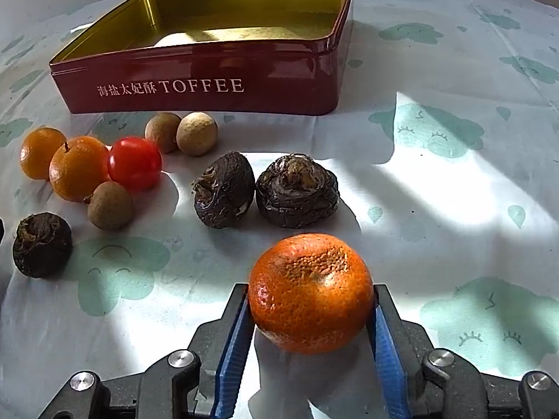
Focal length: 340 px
(1) Planning a pinch grasp on the mandarin @ column 310, row 294: how wide is it in meters? Return JSON.
Solution: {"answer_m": 0.039}
(2) Of the mandarin @ column 310, row 294 and the cloth @ column 534, row 206, which one is farther from the camera? Return JSON.
Solution: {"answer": "cloth"}
(3) the small dark round fruit @ column 42, row 246 or the tan round fruit @ column 196, row 134 nearer to camera
Return JSON.
Solution: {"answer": "small dark round fruit"}
